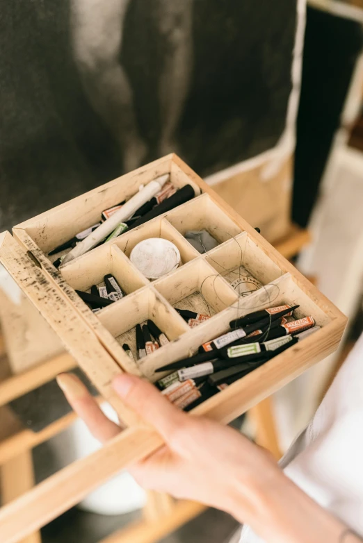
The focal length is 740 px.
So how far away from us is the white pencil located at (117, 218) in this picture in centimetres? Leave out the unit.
60.7

